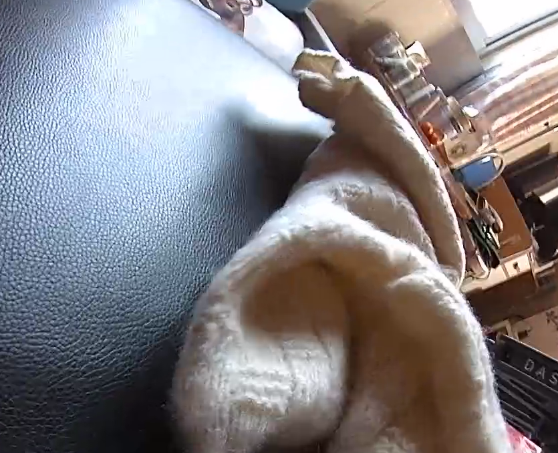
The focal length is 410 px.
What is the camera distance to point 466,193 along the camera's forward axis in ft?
5.571

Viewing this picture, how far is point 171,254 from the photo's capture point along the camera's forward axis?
15.5 cm

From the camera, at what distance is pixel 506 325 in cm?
241.4

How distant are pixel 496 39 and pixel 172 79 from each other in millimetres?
1773

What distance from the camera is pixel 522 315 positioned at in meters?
2.476

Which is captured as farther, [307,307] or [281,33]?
[281,33]

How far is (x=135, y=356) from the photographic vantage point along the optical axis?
0.398 feet

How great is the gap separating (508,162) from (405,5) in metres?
1.238

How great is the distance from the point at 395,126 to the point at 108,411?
228 millimetres

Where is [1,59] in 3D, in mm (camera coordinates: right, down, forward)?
(-111, -81, 138)

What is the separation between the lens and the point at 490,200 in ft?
6.753

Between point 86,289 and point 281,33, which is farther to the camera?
point 281,33

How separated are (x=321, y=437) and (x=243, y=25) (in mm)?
711

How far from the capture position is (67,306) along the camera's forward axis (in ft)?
0.366

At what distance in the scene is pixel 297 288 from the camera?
136 millimetres

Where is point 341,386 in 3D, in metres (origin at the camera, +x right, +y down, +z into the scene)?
(0.021, 0.050, 0.125)

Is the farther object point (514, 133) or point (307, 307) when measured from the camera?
point (514, 133)

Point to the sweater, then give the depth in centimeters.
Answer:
(349, 347), 13.6 centimeters
